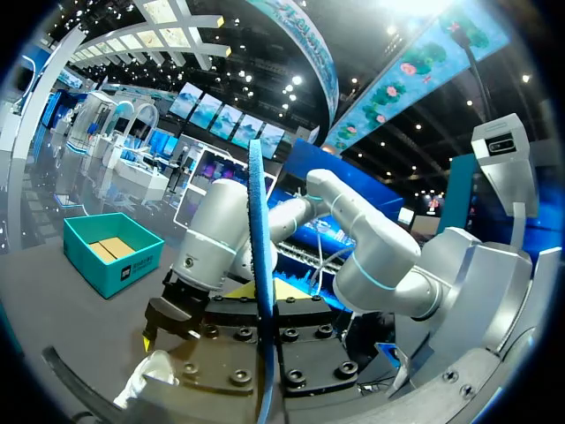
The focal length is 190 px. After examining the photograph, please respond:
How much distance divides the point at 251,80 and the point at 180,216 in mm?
4811

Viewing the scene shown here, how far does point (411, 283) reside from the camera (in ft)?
0.950

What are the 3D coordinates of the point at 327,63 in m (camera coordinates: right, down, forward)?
(1.250, -3.568, 3.329)

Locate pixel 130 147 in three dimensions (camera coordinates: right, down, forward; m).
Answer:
(-4.215, -1.831, 3.954)

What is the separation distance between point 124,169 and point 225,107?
4335mm

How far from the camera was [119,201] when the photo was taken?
2856mm

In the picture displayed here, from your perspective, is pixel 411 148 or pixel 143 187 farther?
pixel 411 148

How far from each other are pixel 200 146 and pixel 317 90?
14.378 feet

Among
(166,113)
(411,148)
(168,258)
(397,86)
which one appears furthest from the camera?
(166,113)

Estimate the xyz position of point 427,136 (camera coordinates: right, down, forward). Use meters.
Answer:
(4.464, -2.203, 3.809)

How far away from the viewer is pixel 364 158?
6.544 metres

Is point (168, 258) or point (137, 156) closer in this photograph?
point (168, 258)

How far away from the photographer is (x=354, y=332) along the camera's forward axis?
1208 mm

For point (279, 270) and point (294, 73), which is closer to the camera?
point (279, 270)

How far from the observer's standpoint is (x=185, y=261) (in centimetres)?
25.7

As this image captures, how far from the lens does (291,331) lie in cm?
6.8

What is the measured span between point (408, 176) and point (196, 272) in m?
8.005

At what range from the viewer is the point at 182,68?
4.738 m

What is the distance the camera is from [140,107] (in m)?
3.862

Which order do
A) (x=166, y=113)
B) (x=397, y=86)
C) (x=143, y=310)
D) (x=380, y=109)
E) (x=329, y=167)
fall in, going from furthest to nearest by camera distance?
1. (x=166, y=113)
2. (x=380, y=109)
3. (x=397, y=86)
4. (x=329, y=167)
5. (x=143, y=310)

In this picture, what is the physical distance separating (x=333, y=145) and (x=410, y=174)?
3.378 m

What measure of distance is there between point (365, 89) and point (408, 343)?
538.7cm

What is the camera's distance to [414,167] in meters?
5.339
